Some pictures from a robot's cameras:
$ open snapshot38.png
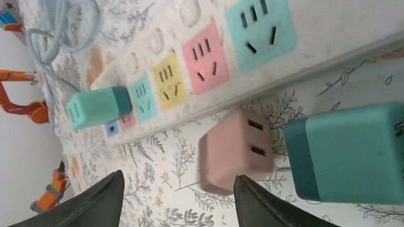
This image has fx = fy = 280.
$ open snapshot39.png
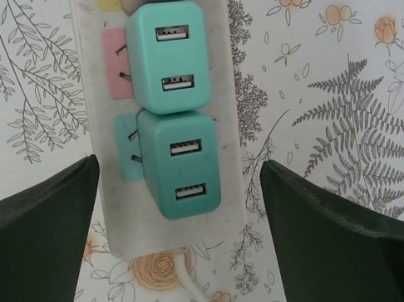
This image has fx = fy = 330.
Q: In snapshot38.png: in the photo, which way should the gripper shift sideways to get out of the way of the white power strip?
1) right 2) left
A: 2)
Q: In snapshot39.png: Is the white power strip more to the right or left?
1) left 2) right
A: 1)
